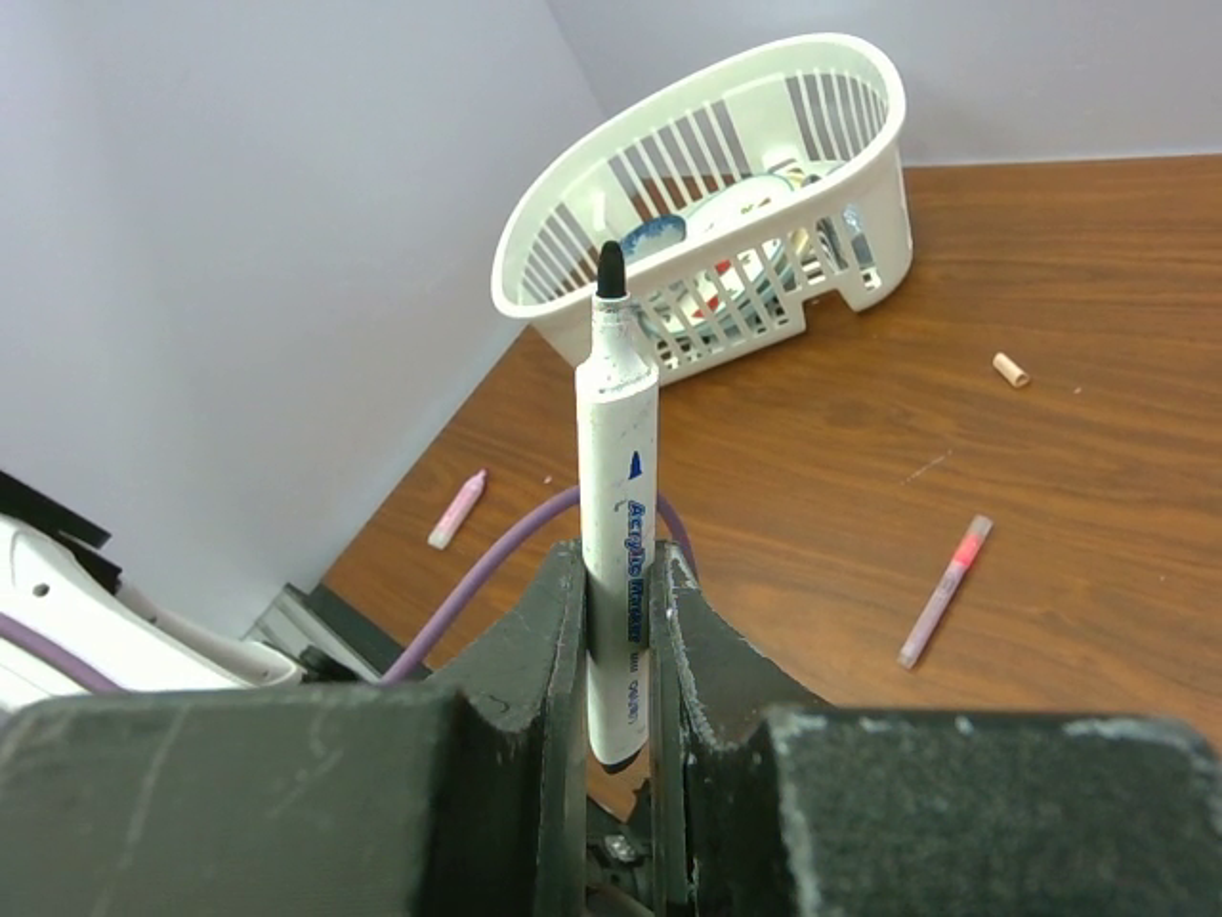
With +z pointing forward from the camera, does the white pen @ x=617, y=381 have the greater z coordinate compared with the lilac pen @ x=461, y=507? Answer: no
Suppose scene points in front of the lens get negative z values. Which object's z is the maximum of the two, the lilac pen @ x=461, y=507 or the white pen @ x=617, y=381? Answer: the white pen
